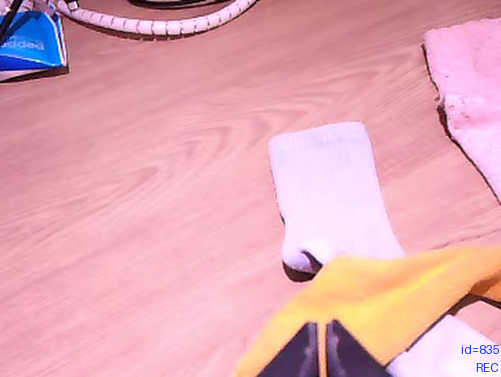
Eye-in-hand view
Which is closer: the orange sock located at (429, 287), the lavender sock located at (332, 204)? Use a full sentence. Looking at the orange sock located at (429, 287) and the lavender sock located at (332, 204), the camera sits closer to the orange sock.
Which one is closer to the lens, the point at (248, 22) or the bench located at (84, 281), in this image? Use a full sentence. In the depth comparison of the point at (248, 22) and the bench located at (84, 281), the closer one is the bench located at (84, 281).
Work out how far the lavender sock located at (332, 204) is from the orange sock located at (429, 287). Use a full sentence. The actual distance between the lavender sock located at (332, 204) and the orange sock located at (429, 287) is close to 0.106 metres.
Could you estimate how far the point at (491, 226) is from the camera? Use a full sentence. From the lens, the point at (491, 226) is about 0.381 metres away.
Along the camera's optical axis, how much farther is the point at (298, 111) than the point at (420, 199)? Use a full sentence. Subtracting the depth of the point at (420, 199) from that of the point at (298, 111) gives 0.071 metres.
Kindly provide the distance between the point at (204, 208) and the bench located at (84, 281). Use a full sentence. The segment joining the point at (204, 208) and the bench located at (84, 281) has a length of 0.087 metres.
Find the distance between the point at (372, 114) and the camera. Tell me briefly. The depth of the point at (372, 114) is 0.463 metres.
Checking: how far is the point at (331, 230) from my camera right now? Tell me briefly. The point at (331, 230) sits 0.388 metres from the camera.
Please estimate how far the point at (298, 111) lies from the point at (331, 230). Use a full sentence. Between the point at (298, 111) and the point at (331, 230), the distance is 0.121 metres.
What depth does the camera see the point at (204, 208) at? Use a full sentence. From where the picture was taken, the point at (204, 208) is about 0.416 metres away.
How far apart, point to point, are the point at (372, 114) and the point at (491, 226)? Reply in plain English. Straight-line distance, the point at (372, 114) to the point at (491, 226): 0.129 metres.
